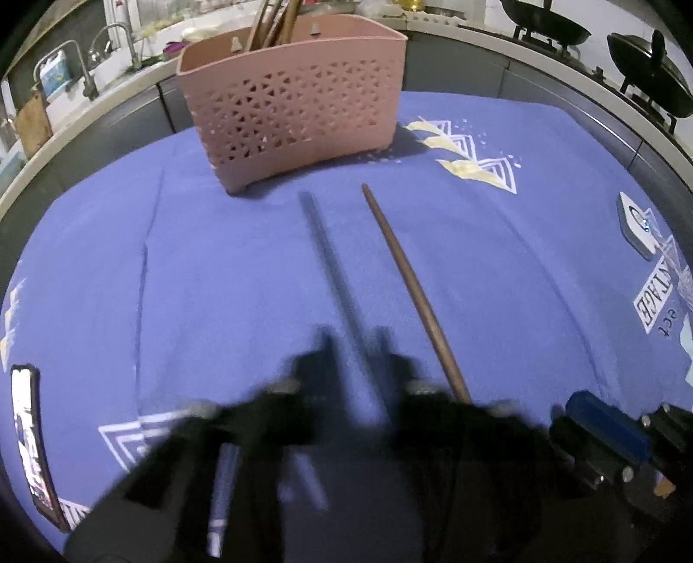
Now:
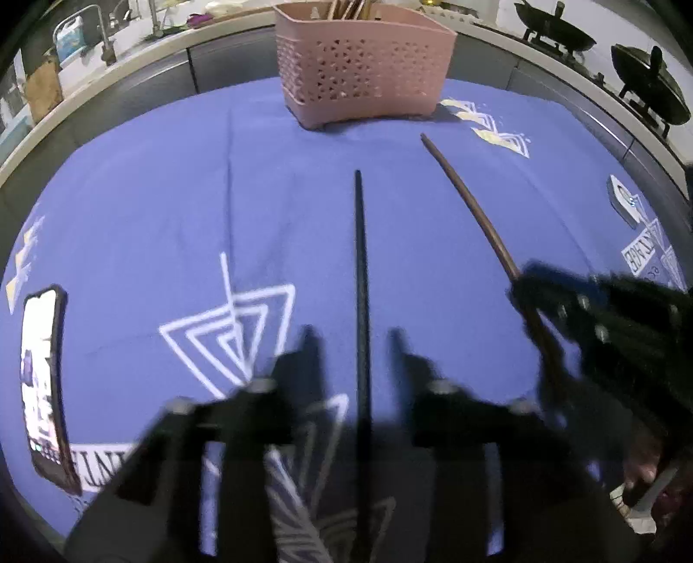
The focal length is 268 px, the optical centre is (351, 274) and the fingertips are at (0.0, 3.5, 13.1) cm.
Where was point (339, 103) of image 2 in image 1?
[258, 159]
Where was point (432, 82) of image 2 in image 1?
[382, 108]
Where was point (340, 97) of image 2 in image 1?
[258, 151]
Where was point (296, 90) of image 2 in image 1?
[206, 152]
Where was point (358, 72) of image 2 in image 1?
[278, 114]
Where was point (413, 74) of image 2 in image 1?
[352, 102]
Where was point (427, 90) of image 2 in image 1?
[376, 118]
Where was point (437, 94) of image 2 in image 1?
[391, 121]
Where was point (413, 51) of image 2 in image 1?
[349, 72]
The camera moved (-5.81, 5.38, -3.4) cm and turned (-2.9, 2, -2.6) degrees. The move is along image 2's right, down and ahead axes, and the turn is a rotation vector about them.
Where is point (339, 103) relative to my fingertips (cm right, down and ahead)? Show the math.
In image 1: (258, 159)
Lens distortion: too large to triangulate
Depth ≈ 19.8 cm
Right of the camera ≈ -1.0 cm
Down from the camera ≈ -14.8 cm
Offset = (right, down, depth) − fingertips = (-1.0, -14.8, 19.8) − (0.0, 3.5, 13.1) = (-1.0, -18.3, 6.7) cm
Would the fingertips close on that exact spot? no
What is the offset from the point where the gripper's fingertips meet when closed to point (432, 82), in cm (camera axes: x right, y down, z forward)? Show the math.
In image 1: (382, 108)
Lens distortion: too large to triangulate
Depth ≈ 20.8 cm
Right of the camera ≈ 8.2 cm
Down from the camera ≈ -19.1 cm
Offset = (right, down, depth) − fingertips = (8.2, -19.1, 20.8) − (0.0, 3.5, 13.1) = (8.2, -22.6, 7.7) cm
Would the fingertips close on that exact spot? no
